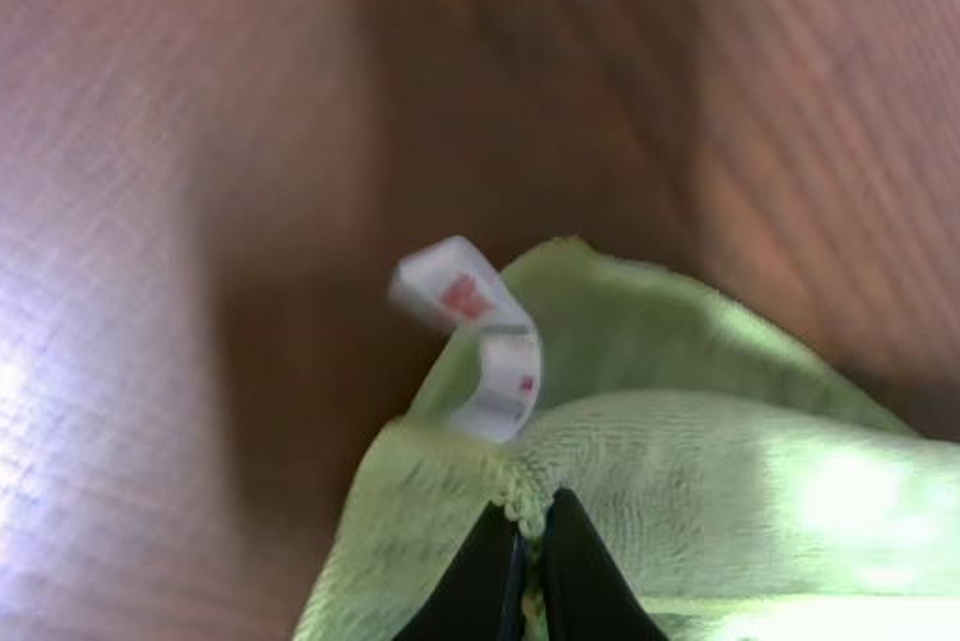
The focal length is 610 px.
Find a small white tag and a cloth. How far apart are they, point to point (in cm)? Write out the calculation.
Small white tag: at (447, 286), depth: about 13.3 cm
Cloth: at (800, 526), depth: about 17.6 cm
Difference in the image plane: about 11.9 cm
Depth difference = 17.6 - 13.3 = 4.3 cm
Straight-line distance = sqrt(difference in the image plane^2 + depth difference^2) = sqrt(11.9^2 + 4.3^2) = 12.7 cm
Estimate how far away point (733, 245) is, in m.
0.173
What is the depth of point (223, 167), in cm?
11.0
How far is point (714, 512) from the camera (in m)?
0.160
